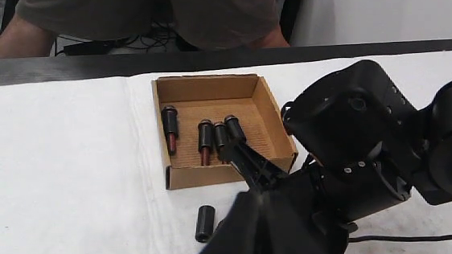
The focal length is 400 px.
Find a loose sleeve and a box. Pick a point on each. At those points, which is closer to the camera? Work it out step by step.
Loose sleeve: at (205, 222), depth ≈ 40.1 cm
Box: at (218, 174), depth ≈ 44.3 cm
Depths: 40.1 < 44.3
Closer to the camera: loose sleeve
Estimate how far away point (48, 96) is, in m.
0.513
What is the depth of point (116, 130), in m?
0.491
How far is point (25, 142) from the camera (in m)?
0.453
